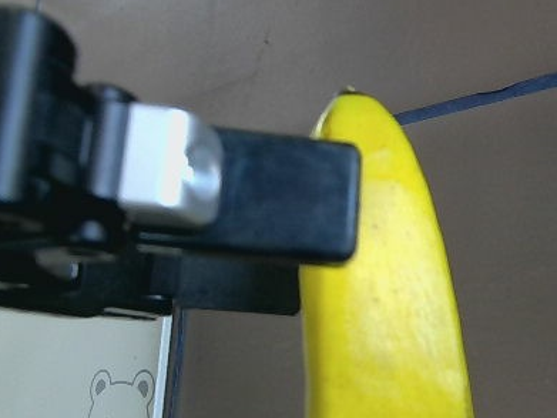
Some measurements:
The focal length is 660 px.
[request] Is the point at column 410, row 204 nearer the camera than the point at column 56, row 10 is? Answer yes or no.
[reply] yes
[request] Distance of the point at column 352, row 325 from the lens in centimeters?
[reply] 11.8
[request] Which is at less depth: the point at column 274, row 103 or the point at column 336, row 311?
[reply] point at column 336, row 311
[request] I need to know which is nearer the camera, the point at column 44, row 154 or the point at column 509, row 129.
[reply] point at column 44, row 154
